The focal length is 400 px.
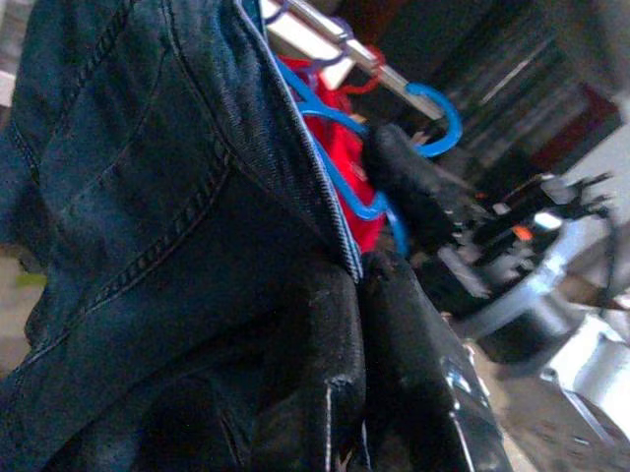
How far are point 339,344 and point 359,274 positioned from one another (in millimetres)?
23

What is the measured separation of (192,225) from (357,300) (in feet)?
0.25

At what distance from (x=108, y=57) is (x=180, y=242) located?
105mm

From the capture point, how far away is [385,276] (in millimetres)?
76

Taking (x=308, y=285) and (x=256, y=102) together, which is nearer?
(x=308, y=285)

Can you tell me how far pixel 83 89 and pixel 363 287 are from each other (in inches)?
7.63

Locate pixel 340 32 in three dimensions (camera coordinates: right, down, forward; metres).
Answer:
(0.029, -0.264, 0.511)

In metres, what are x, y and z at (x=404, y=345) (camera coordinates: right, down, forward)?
(0.014, 0.017, 0.063)

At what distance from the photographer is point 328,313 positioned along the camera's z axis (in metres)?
0.07

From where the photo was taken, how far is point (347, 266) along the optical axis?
81mm

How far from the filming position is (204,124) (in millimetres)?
118

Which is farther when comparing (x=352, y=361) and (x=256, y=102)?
(x=256, y=102)

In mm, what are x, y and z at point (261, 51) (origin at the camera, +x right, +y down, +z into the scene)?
(-14, -46, 98)

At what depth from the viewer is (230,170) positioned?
110 millimetres

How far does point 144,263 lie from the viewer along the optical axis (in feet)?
0.51

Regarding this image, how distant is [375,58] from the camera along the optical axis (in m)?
0.59

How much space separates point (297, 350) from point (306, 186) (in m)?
0.04

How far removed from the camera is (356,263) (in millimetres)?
82

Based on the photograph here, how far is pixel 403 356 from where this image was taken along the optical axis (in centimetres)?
6.2
